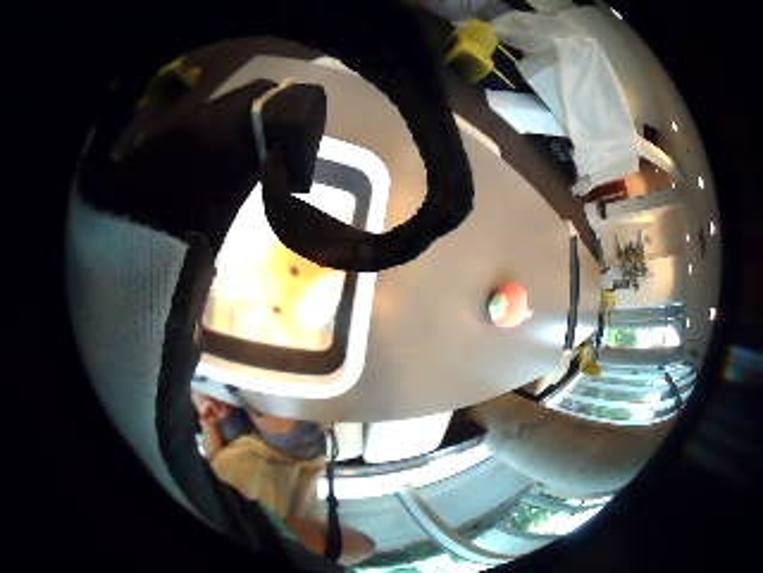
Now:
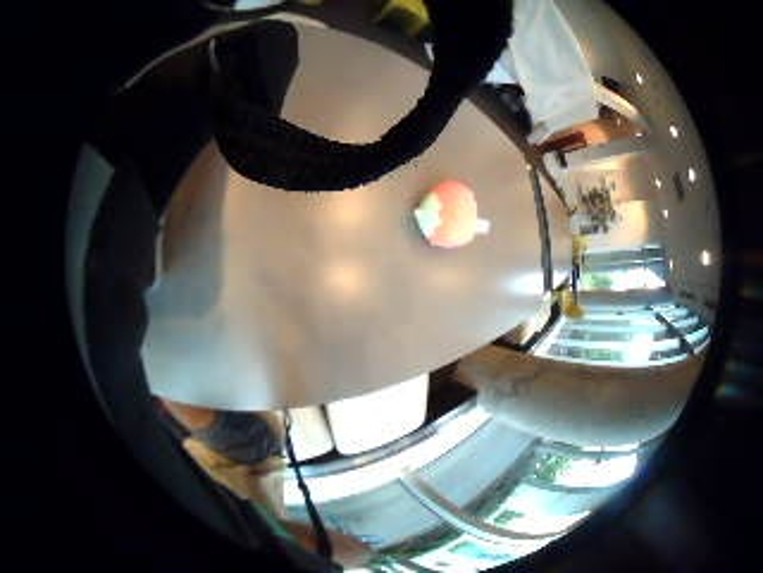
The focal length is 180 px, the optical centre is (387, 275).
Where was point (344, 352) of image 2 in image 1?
[426, 391]
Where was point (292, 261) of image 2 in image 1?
[413, 337]
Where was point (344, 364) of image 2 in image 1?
[424, 398]
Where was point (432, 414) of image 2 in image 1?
[445, 443]
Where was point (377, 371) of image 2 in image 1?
[439, 404]
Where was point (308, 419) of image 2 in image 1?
[351, 432]
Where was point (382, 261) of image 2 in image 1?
[459, 338]
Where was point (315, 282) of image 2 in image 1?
[423, 350]
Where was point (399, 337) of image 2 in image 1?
[457, 384]
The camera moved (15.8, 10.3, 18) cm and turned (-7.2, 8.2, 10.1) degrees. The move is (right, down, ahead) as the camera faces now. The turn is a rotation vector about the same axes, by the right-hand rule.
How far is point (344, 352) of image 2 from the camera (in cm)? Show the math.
In image 1: (426, 391)
Lens distortion: too large to triangulate
Depth: about 28.0 cm
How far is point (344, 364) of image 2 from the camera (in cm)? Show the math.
In image 1: (424, 398)
Lens distortion: too large to triangulate
Depth: about 28.0 cm
